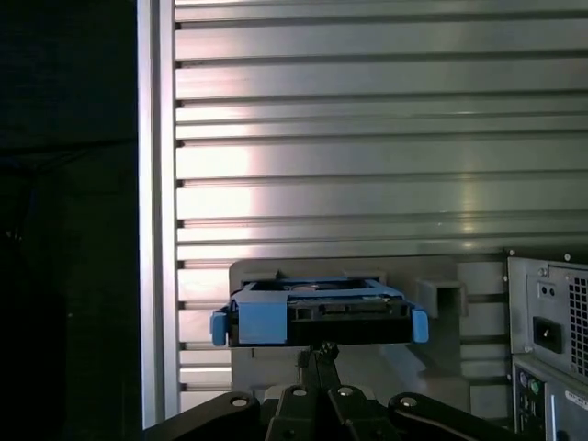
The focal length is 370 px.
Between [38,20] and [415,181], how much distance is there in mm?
1449

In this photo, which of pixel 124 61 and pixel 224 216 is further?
pixel 124 61

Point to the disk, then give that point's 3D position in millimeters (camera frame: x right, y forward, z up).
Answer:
(317, 313), at (14, 200, -48)

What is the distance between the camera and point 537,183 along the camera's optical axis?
1.157ft

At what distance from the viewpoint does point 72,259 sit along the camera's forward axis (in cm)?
116.0

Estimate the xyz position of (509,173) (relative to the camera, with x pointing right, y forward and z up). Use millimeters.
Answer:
(212, 353, 51)

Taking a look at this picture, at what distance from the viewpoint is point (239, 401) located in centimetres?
11.4

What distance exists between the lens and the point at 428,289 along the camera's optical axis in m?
0.314

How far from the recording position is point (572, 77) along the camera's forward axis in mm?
353

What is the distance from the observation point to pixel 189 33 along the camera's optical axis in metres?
0.363

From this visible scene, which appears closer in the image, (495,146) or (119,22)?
(495,146)

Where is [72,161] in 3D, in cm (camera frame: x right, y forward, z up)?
(-71.6, 117.2, 20.9)

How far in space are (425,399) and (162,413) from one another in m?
0.319

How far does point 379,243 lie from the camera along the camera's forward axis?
0.353 metres

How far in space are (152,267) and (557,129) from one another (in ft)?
1.374

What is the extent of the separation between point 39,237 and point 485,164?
129.7cm

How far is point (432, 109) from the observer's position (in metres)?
0.355

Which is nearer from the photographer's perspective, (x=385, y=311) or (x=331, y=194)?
(x=385, y=311)
